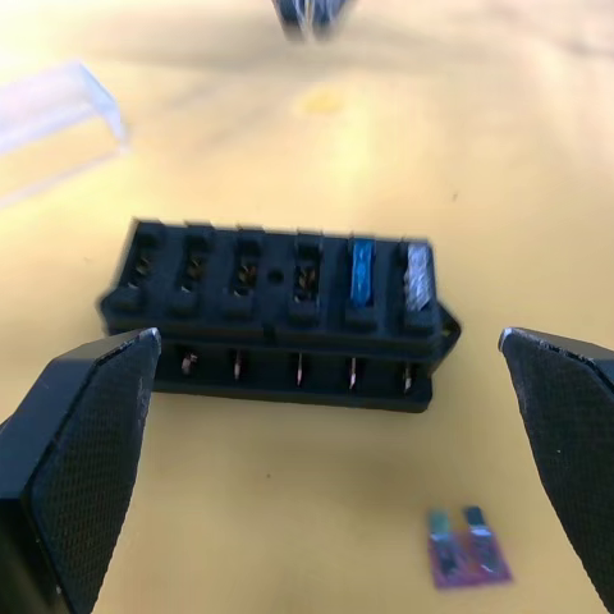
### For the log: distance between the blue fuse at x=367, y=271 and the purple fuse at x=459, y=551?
approximately 7.3 centimeters

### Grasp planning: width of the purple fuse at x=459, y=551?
approximately 1.7 centimeters

